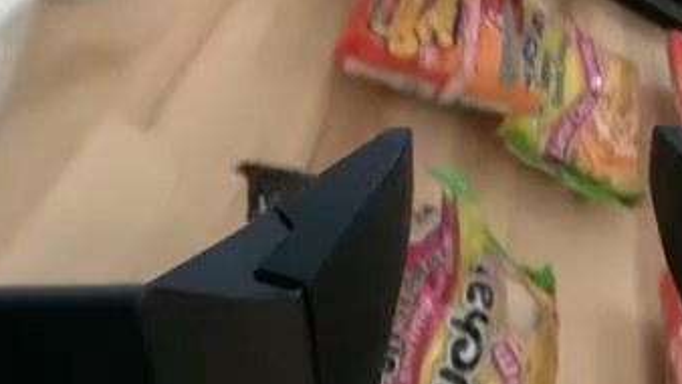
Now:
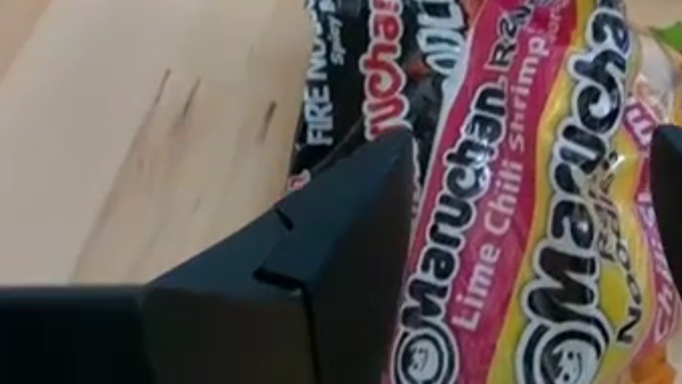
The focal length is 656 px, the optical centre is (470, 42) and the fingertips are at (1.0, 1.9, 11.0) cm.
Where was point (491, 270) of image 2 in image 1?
out of view
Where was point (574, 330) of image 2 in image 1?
out of view
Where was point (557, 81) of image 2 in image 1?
[438, 332]
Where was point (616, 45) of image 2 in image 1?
[483, 306]
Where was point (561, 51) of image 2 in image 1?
[443, 308]
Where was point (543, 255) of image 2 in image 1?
out of view
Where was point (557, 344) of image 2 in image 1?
out of view
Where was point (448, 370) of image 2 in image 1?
out of view
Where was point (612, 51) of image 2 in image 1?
[479, 311]
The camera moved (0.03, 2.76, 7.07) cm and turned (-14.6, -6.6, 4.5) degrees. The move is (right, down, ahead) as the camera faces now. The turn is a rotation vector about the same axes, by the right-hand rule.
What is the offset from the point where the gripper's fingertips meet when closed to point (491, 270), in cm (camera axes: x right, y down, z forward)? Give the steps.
Match in image 1: out of view, so can't triangulate
Depth by eye ≈ 13.1 cm
Right of the camera = (x - centre x) · depth / focal length = (491 - 470) · 13.1 / 656 = 0.4 cm
Down from the camera = (y - centre y) · depth / focal length = (270 - 42) · 13.1 / 656 = 4.6 cm
Offset = (right, down, depth) - fingertips = (0.4, 4.6, 13.1) - (1.0, 1.9, 11.0) = (-0.6, 2.7, 2.1) cm
Between the fingers? no
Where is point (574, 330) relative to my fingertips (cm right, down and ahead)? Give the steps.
Match in image 1: out of view, so can't triangulate
Depth by eye ≈ 12.6 cm
Right of the camera = (x - centre x) · depth / focal length = (574 - 470) · 12.6 / 656 = 2.0 cm
Down from the camera = (y - centre y) · depth / focal length = (330 - 42) · 12.6 / 656 = 5.5 cm
Offset = (right, down, depth) - fingertips = (2.0, 5.5, 12.6) - (1.0, 1.9, 11.0) = (1.0, 3.6, 1.6) cm
Between the fingers? no
